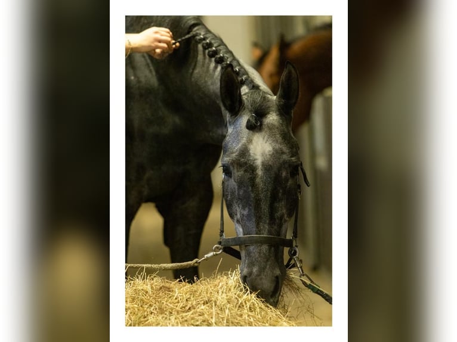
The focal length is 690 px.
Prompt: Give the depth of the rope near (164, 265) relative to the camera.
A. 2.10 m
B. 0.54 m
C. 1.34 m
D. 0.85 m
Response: A. 2.10 m

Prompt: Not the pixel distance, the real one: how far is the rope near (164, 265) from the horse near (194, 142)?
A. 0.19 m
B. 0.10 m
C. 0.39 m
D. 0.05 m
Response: C. 0.39 m

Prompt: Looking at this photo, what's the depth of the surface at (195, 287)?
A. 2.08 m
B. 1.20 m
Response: A. 2.08 m

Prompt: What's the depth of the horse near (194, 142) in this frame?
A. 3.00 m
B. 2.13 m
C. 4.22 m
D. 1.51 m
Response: B. 2.13 m

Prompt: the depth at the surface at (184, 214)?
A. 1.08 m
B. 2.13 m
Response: B. 2.13 m

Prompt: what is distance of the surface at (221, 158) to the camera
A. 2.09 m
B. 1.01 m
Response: A. 2.09 m

